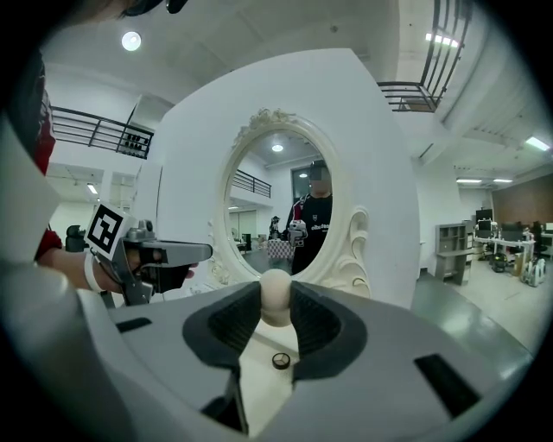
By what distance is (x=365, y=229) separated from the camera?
29.1 centimetres

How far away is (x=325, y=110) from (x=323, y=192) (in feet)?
0.96

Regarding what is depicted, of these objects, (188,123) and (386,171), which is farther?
(188,123)

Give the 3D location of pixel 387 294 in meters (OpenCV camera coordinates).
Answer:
(0.318, 0.214, 0.271)

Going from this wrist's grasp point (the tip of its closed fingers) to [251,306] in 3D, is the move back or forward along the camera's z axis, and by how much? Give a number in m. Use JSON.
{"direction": "back", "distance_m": 0.019}

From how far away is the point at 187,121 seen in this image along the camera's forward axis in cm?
97.8

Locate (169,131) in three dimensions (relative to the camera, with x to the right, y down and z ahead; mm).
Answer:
(-1453, -1212, 1290)

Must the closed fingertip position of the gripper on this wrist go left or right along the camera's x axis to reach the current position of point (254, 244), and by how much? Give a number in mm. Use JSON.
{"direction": "left", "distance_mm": 78}

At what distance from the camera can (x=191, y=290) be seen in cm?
44.6

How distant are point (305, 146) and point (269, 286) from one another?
0.45 meters

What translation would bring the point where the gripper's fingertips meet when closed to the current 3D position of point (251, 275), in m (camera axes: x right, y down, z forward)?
(-0.086, 0.161, 0.361)

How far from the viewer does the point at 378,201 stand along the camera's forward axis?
29.6cm

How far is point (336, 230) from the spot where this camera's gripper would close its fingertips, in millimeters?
270

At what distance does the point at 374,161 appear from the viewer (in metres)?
0.30

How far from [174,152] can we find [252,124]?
114.0 centimetres

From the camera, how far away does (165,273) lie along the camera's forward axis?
167 mm

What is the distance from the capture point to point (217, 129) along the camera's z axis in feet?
2.06

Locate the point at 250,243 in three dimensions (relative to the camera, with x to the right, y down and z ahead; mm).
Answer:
(-104, 100, 525)

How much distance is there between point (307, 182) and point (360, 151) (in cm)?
19.0

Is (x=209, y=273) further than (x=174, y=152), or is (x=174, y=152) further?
(x=174, y=152)

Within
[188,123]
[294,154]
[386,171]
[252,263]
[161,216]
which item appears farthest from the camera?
[161,216]

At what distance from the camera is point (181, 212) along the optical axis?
31.99 inches

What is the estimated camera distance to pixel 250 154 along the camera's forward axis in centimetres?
53.1

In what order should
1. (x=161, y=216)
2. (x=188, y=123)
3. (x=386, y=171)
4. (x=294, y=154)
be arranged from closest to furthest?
1. (x=386, y=171)
2. (x=294, y=154)
3. (x=188, y=123)
4. (x=161, y=216)

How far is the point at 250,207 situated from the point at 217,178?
0.731 ft

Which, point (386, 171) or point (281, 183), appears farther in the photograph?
point (281, 183)

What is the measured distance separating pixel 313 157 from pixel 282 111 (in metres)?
0.21
